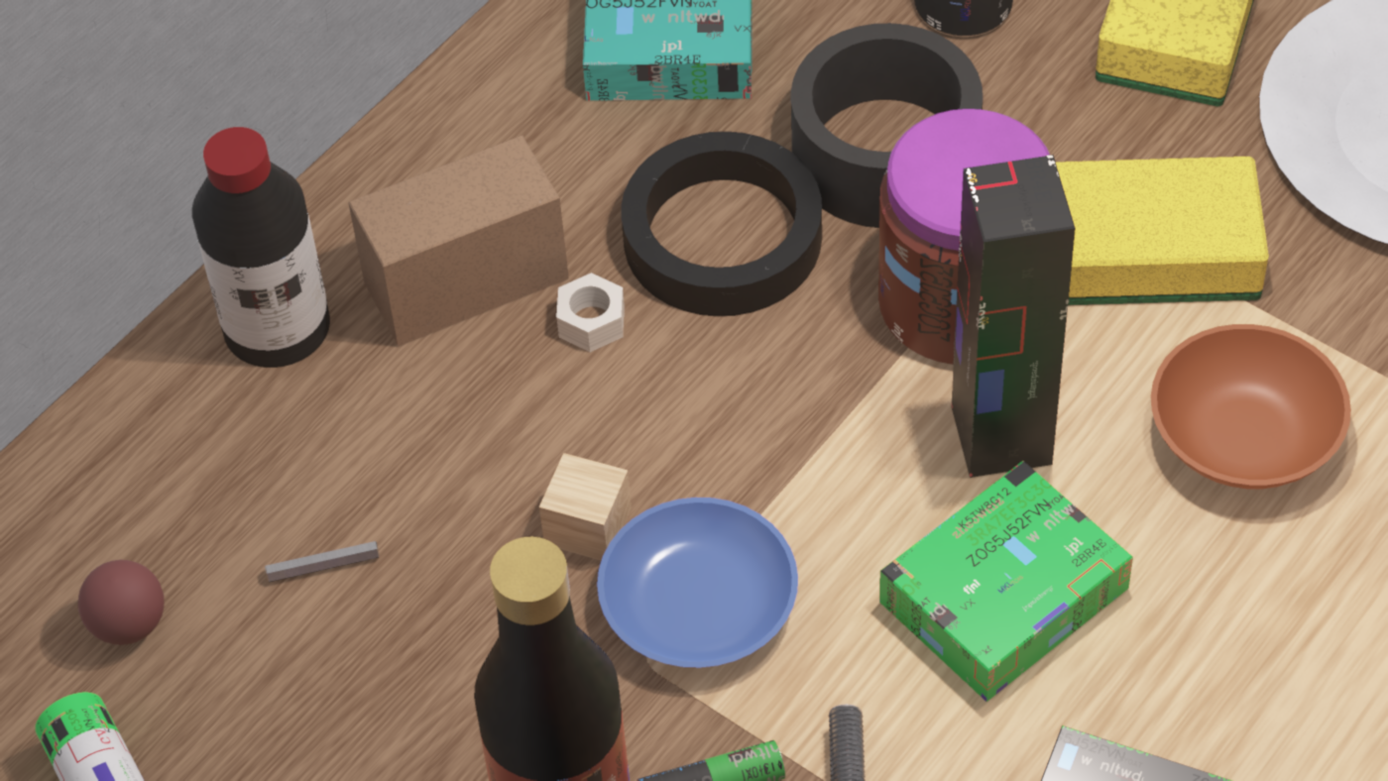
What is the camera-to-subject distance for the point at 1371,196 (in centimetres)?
160.6

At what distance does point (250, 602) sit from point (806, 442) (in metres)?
0.279

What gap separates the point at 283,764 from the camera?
1447 millimetres

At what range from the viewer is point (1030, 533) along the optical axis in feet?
4.822

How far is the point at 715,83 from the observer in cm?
166.1

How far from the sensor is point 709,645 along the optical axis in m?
1.470

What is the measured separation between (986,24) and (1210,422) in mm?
274

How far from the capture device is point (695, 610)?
4.861 ft

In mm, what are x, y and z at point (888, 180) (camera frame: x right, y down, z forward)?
(93, -100, 1501)

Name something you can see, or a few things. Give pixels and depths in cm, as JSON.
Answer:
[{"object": "bowl", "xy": [697, 582], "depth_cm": 149.1}]

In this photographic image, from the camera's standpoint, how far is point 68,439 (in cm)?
155.8

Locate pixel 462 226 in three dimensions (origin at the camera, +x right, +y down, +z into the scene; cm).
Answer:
(-11.3, -8.0, 154.3)

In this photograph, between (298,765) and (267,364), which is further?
(267,364)

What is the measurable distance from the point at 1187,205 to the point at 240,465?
486 mm

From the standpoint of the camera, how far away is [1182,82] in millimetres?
1649

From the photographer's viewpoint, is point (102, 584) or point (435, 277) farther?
point (435, 277)

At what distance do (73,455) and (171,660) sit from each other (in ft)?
0.435
